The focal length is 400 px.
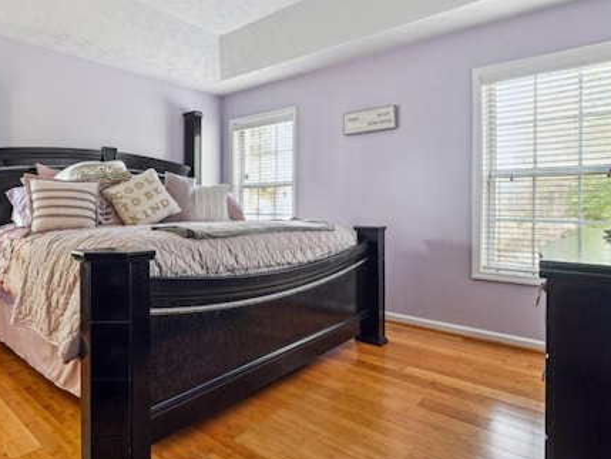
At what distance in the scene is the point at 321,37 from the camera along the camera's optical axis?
11.4 ft

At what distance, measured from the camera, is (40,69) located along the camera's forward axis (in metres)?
3.17

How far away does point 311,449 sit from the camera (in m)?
1.75

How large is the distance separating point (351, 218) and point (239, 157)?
1.71m

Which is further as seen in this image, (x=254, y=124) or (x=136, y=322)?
(x=254, y=124)

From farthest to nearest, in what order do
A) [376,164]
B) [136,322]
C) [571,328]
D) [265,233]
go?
[376,164] → [265,233] → [136,322] → [571,328]

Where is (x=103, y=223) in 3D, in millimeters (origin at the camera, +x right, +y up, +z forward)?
(-1446, 47, 2731)

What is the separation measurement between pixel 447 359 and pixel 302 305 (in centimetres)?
113

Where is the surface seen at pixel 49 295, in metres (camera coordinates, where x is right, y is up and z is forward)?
(-1.18, -0.30, 1.75)

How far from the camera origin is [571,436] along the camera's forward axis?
1060 millimetres

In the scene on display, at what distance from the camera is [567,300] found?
106cm

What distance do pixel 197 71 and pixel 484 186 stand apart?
114 inches

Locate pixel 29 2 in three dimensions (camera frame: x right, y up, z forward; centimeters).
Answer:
(-202, 166, 267)

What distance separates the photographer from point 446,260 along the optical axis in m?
3.44

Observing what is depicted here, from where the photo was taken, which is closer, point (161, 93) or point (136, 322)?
point (136, 322)

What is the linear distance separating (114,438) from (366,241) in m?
2.13

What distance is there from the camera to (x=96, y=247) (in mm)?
1695

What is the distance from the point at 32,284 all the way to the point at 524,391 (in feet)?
8.78

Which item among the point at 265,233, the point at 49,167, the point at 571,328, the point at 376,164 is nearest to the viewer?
the point at 571,328

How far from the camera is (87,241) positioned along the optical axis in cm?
177

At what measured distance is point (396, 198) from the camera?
12.0ft

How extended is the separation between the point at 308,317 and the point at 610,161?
2209 millimetres
